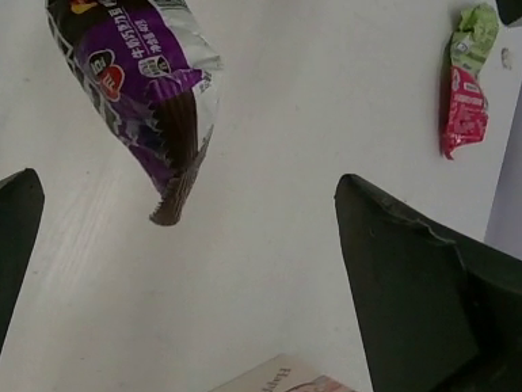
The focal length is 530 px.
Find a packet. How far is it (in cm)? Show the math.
Pixel: (137, 52)
Opposite edges: (81, 83), (196, 22)
Size in the image = √((196 - 81)² + (83 - 22)²) = 130 px
Actual size ≈ 4.1 cm
Distance from the camera = focal length · actual size / size in the image = 530 · 4.1 / 130 = 16.7 cm
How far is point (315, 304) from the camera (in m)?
0.47
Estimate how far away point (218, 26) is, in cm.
41.4
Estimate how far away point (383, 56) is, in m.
0.53
